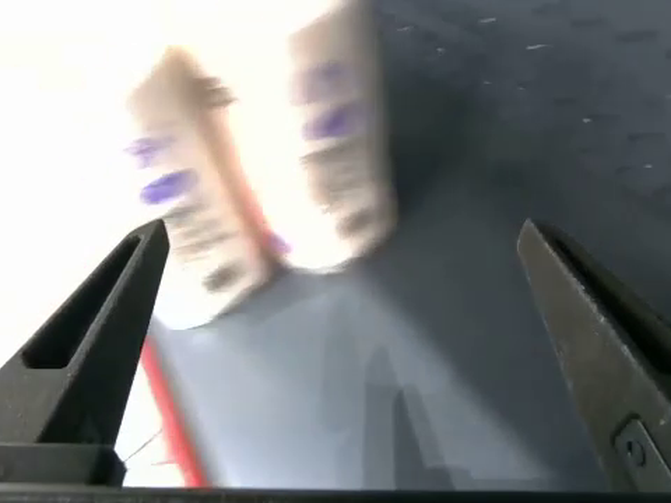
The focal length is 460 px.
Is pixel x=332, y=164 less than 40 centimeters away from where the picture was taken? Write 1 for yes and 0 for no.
1
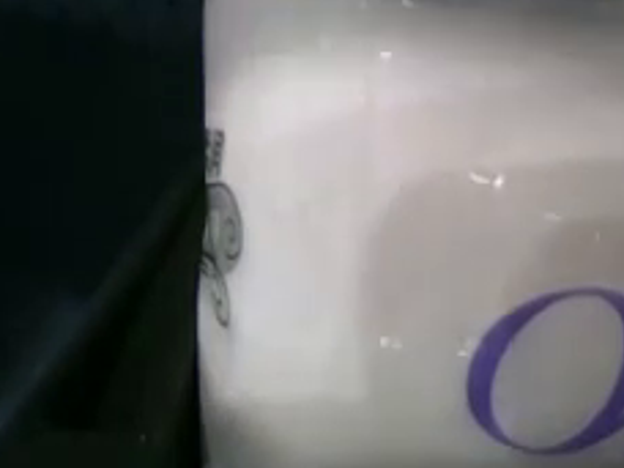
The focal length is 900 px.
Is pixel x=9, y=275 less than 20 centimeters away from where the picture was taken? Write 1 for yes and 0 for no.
0
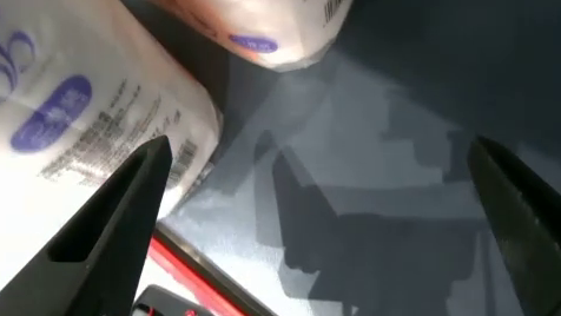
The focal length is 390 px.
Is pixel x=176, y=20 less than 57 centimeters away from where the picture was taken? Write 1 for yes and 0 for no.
1
